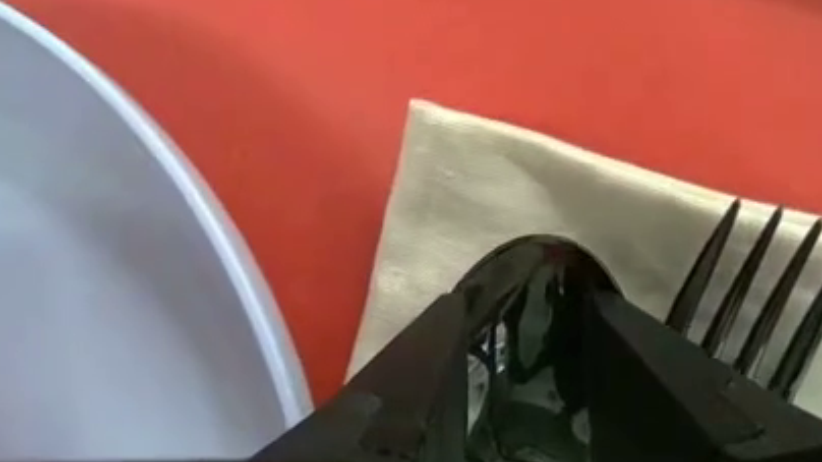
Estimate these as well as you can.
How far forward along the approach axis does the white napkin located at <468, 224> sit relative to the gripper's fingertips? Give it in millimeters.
20 millimeters
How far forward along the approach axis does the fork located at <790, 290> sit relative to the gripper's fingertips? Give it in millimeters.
6 millimeters
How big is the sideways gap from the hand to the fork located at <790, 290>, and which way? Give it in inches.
right: 1.9 inches
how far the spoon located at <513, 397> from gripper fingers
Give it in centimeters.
1.4 centimeters
